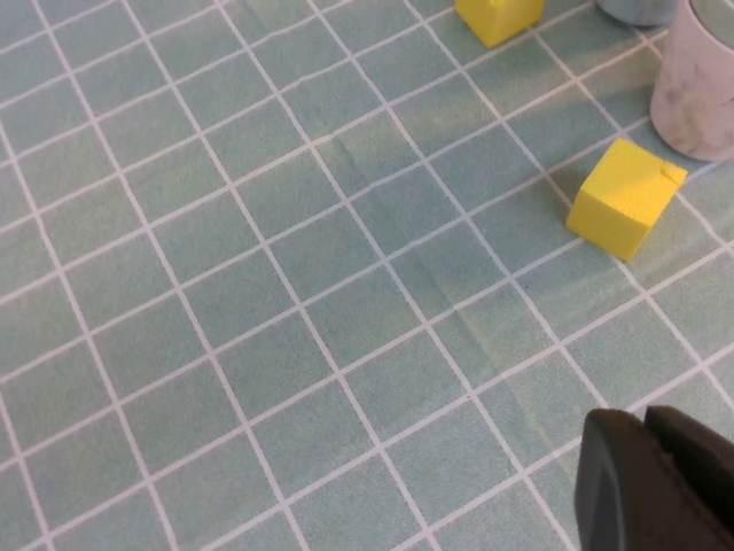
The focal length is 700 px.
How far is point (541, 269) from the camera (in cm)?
33.8
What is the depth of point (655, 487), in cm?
8.8
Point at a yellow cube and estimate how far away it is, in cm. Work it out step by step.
Position in the image: (621, 201)
Endpoints: (592, 243), (652, 154)
Apparent span = √((652 - 592)² + (243 - 154)²) = 107 px
Real span ≈ 4.8 cm
Distance = focal length · real span / apparent span = 700 · 4.8 / 107 = 31.4 cm
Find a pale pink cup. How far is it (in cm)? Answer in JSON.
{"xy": [692, 111], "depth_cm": 32.6}
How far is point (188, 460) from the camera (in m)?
0.309
